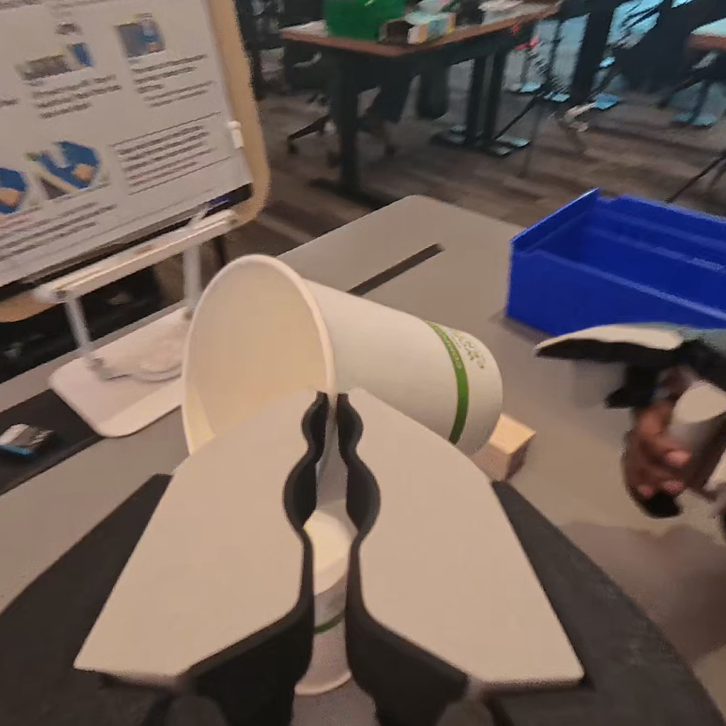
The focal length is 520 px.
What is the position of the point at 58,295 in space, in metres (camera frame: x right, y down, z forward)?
(-0.267, -0.055, 0.455)

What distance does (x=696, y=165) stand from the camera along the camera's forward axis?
125.98 inches

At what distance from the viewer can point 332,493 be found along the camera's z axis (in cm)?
14.9

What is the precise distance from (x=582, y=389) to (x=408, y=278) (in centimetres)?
30.3

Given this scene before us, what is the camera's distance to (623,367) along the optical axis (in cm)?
35.8

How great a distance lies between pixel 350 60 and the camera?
8.482ft

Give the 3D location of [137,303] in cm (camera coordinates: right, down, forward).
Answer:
(-66.2, -15.7, 152.8)

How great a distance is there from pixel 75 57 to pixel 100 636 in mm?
506

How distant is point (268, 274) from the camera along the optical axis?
0.531 ft

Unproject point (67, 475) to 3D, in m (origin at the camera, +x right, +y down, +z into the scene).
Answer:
(-0.293, 0.114, 0.490)

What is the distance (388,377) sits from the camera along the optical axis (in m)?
0.160

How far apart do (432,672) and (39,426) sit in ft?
1.981

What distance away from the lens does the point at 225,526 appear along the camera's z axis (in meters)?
0.080

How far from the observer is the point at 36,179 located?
0.434 meters

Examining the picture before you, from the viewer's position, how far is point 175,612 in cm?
6.5
